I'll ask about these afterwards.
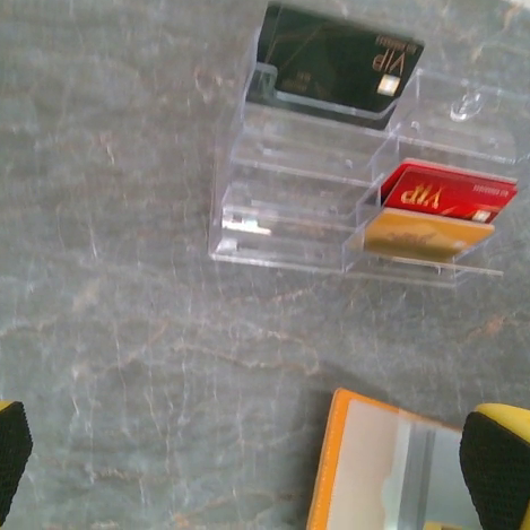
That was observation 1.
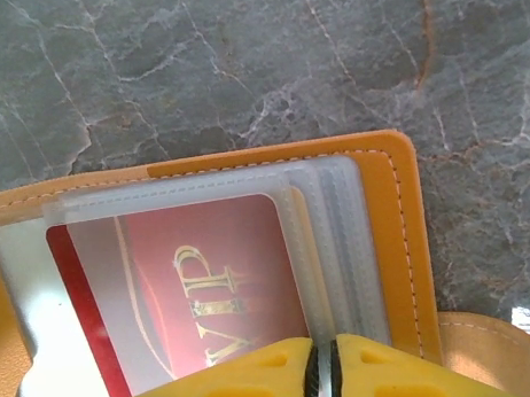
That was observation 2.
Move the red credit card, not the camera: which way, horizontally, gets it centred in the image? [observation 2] right
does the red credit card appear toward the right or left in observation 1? right
